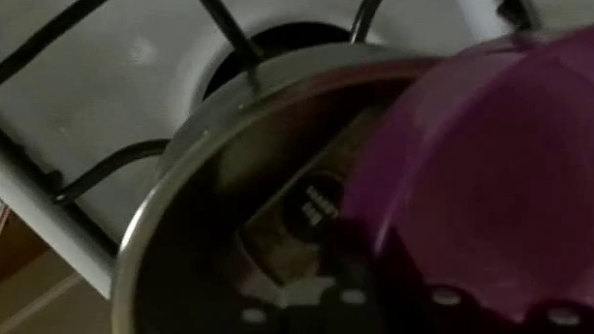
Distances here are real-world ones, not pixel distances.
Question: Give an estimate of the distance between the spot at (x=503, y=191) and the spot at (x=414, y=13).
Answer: Roughly 16.4 centimetres in a straight line.

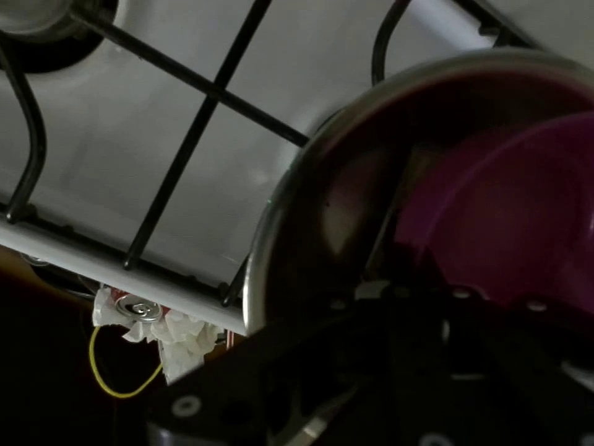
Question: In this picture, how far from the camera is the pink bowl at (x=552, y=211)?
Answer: The camera is 18.9 centimetres from the pink bowl at (x=552, y=211).

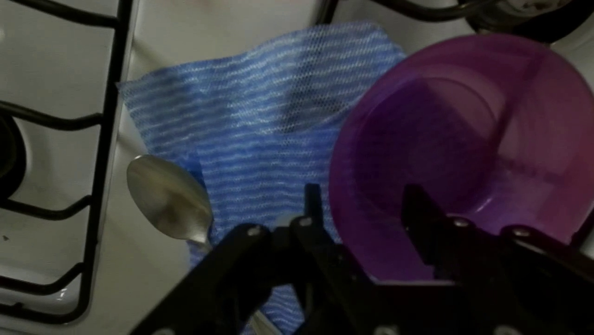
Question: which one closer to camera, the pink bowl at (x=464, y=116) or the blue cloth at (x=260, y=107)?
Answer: The nearer one is the pink bowl.

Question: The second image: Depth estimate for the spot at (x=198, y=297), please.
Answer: About 29.0 centimetres.

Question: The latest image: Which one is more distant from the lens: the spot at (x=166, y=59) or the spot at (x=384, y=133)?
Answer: The spot at (x=166, y=59) is further.

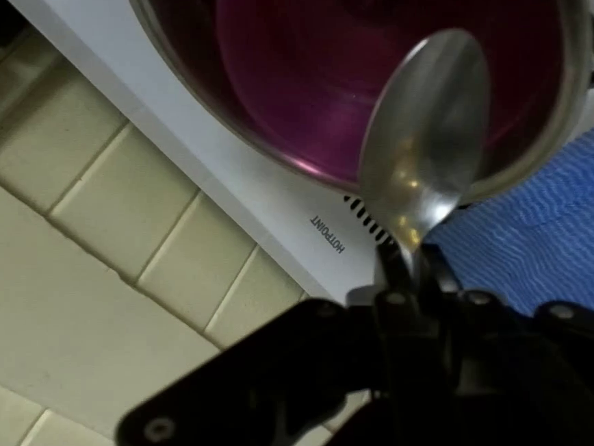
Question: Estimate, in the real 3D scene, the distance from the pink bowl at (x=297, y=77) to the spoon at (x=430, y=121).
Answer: Roughly 8.3 centimetres in a straight line.

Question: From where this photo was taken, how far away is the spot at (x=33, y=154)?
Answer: Roughly 34.6 centimetres.

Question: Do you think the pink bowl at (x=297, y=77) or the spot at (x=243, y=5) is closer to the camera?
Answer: That's the spot at (x=243, y=5).

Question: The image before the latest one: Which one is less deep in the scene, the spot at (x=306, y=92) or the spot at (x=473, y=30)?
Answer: The spot at (x=306, y=92) is closer to the camera.

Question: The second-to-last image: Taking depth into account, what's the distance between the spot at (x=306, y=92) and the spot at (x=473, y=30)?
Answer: My estimate is 12.6 centimetres.

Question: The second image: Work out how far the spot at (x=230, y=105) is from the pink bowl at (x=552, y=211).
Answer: Best guess: 15.6 centimetres.

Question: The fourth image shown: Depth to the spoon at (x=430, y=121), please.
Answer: Around 14.7 centimetres.

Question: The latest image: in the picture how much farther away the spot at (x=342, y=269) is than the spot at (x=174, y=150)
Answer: I'd say 6.9 centimetres.

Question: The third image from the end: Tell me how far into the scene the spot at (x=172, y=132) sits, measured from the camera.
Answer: I'd say 27.9 centimetres.

